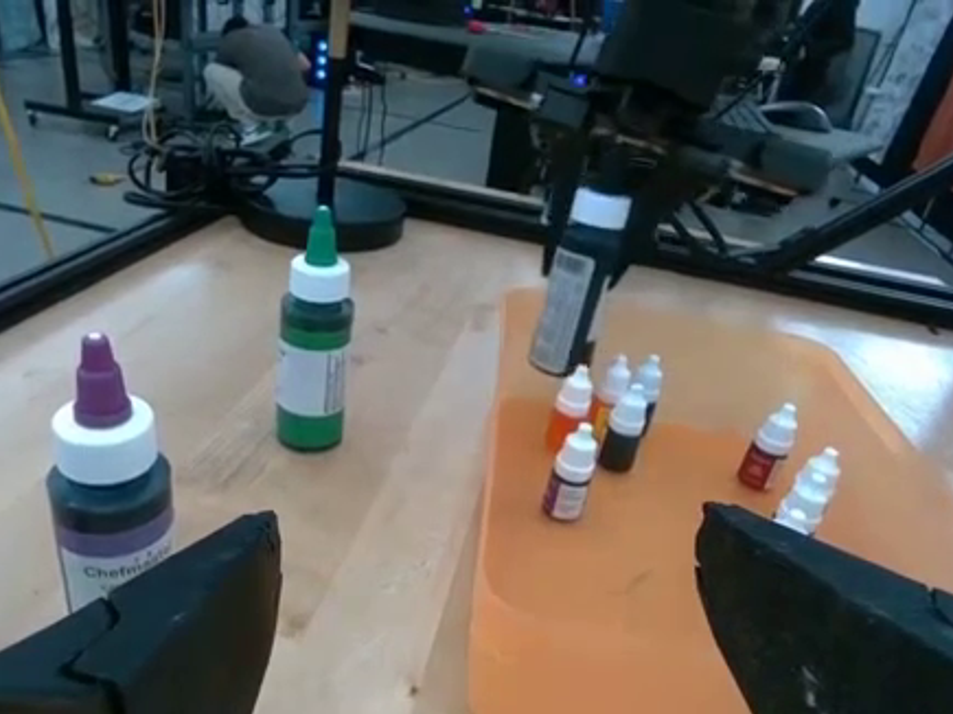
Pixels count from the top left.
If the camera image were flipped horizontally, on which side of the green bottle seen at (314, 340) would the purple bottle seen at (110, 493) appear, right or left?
Right
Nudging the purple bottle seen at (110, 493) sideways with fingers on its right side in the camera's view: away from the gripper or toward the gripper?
Away from the gripper
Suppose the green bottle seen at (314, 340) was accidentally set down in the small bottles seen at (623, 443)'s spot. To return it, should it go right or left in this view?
Left
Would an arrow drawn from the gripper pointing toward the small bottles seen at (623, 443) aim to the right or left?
Right
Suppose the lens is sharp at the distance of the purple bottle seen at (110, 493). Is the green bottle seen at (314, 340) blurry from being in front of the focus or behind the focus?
Behind the focus
